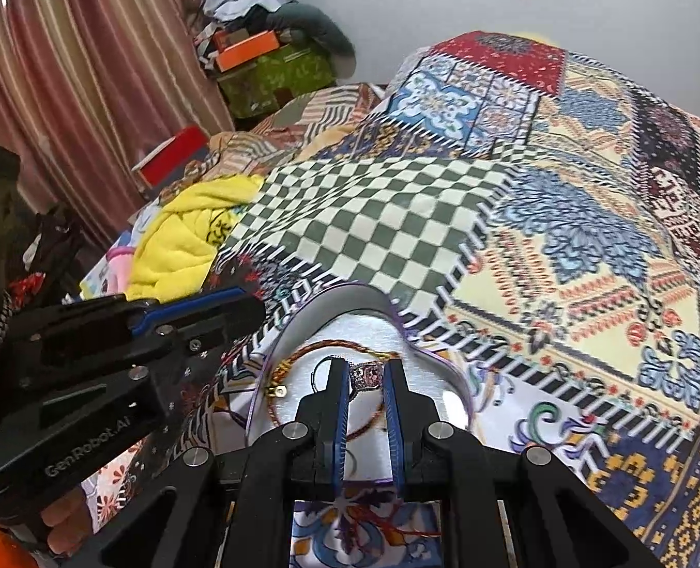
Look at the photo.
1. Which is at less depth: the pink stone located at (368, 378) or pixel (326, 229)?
The pink stone located at (368, 378)
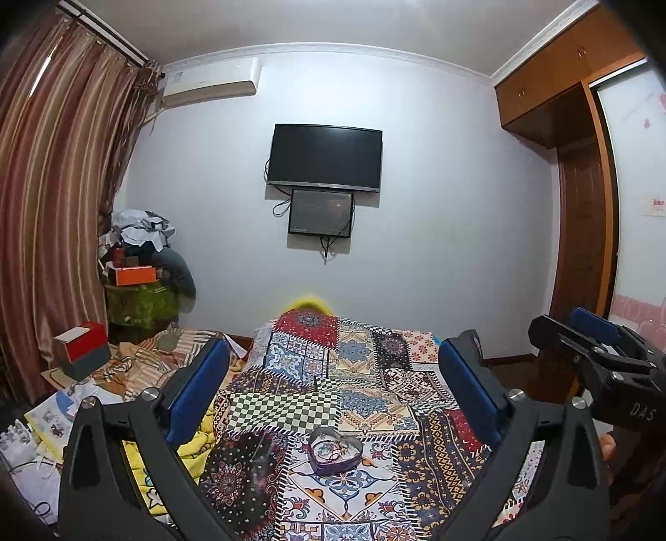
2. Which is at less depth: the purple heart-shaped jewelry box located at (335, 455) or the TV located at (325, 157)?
The purple heart-shaped jewelry box
